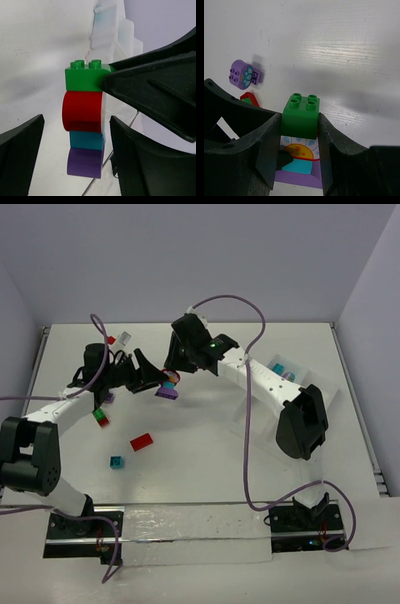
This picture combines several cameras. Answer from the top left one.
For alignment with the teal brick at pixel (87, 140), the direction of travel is right.
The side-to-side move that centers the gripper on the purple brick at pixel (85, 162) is 0.3 inches right.
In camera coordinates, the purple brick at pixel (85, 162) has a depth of 5.6 inches.
